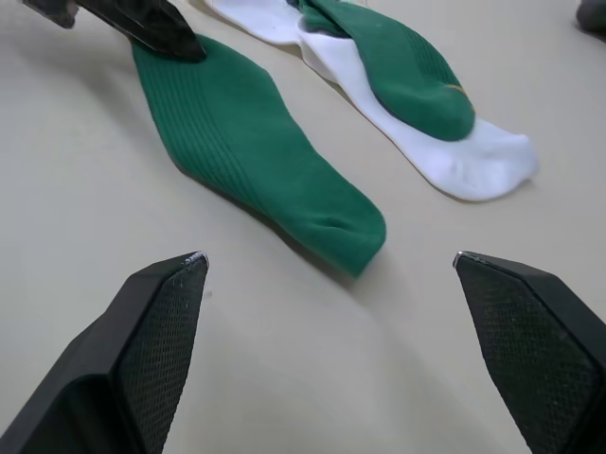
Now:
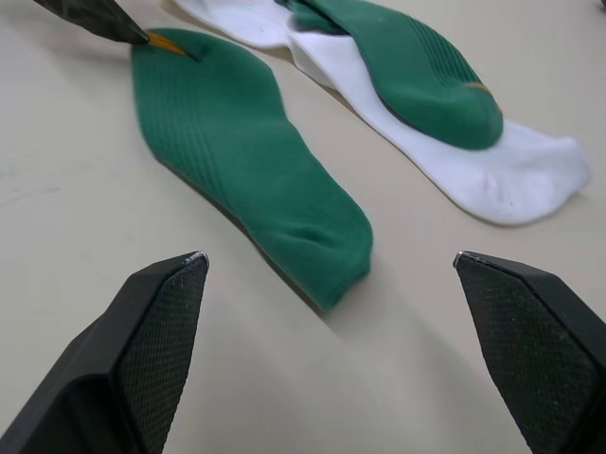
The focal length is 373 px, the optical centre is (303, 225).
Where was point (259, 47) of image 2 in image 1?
[273, 43]
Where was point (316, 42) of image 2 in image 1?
[323, 42]
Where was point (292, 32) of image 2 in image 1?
[302, 32]
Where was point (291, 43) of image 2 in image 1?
[301, 42]
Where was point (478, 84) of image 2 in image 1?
[457, 86]
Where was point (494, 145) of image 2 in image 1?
[465, 137]
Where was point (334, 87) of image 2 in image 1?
[336, 82]
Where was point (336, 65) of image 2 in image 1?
[339, 63]
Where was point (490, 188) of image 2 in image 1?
[458, 171]
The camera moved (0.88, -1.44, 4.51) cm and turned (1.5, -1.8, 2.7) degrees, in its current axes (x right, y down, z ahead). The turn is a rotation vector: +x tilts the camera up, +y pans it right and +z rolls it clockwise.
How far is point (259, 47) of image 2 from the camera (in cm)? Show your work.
Match in image 1: (273, 43)
Lens distortion: small
Corrected for the turn = (273, 43) rotated by (-1.5, 1.8, -2.7) degrees = (277, 57)
Shift in x = 277 - 259 = 18 px
Pixels from centre = 277 - 303 = -26 px
Depth = (focal length * move right - pixels from centre * move ahead) / shift = (373 * 0.88 - (-26) * 4.51) / 18 = (328.24 - (-117.26)) / 18 = 445.5 / 18 = 24.8 cm
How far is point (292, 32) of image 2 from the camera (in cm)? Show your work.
Match in image 1: (302, 32)
Lens distortion: small
Corrected for the turn = (302, 32) rotated by (-1.5, 1.8, -2.7) degrees = (305, 44)
Shift in x = 305 - 292 = 13 px
Pixels from centre = 305 - 303 = 2 px
Depth = (focal length * move right - pixels from centre * move ahead) / shift = (373 * 0.88 - 2 * 4.51) / 13 = (328.24 - 9.02) / 13 = 319.22 / 13 = 24.6 cm
